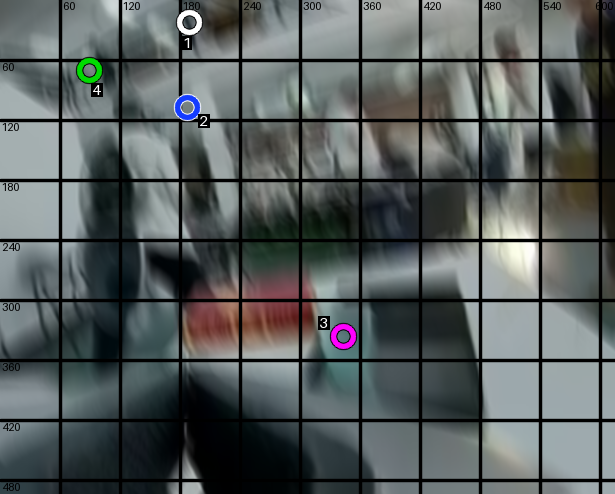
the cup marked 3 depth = 45 cm
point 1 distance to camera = 380 cm
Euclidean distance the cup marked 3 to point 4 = 572 cm
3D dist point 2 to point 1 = 127 cm
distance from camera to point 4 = 397 cm
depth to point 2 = 446 cm
